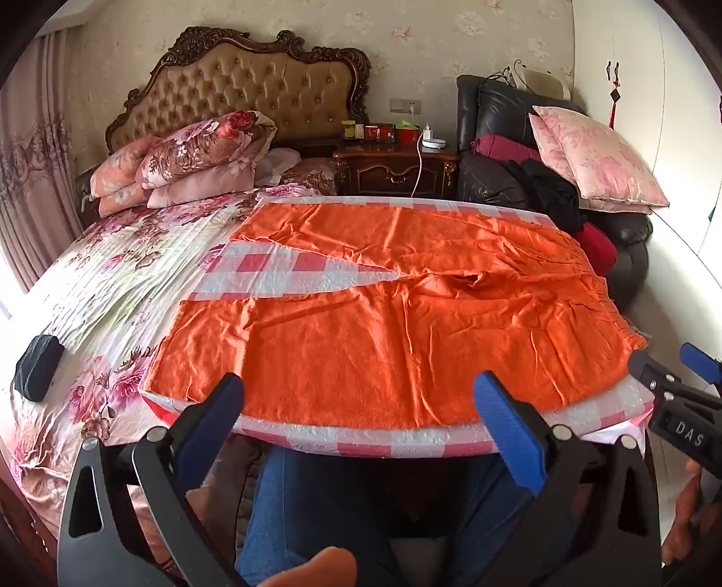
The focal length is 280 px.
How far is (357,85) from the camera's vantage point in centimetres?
129.2

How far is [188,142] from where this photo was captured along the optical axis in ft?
3.37

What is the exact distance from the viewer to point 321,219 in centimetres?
60.7

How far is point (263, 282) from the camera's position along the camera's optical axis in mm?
459

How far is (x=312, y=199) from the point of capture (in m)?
0.71

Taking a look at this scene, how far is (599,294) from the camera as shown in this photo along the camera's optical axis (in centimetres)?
37.8

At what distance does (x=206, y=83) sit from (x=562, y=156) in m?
2.13

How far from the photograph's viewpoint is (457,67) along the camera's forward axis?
1.20 meters

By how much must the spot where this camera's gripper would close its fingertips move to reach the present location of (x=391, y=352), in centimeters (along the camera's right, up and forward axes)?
(3.9, -3.7, 20.9)

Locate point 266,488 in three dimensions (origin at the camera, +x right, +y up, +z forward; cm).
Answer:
(-10.4, -21.7, 24.2)

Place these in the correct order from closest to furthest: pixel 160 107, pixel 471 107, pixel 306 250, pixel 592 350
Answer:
pixel 592 350
pixel 306 250
pixel 471 107
pixel 160 107

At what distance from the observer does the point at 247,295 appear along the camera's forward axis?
434 mm

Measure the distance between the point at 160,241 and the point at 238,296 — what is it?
771 mm

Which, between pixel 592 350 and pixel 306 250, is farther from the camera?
pixel 306 250

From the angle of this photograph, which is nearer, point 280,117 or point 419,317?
point 419,317

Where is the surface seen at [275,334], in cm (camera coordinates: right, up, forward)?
(-11.7, -5.5, 37.1)

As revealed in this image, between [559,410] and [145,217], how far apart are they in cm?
175.5

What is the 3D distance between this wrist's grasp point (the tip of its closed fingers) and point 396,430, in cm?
18.8

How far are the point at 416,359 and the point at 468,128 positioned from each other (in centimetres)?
135.4

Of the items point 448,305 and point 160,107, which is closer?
point 448,305

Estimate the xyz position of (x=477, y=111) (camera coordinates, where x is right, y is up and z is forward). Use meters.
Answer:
(0.615, 0.961, 1.122)

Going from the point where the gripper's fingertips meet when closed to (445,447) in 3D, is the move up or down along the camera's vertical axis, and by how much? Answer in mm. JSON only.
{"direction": "down", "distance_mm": 131}

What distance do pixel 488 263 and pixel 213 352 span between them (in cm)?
46.9

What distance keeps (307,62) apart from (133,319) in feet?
5.29

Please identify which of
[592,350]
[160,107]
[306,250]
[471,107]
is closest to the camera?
[592,350]

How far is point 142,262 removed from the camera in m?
0.78

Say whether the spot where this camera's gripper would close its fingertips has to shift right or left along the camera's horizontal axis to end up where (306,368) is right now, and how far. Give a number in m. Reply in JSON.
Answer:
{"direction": "left", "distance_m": 0.067}
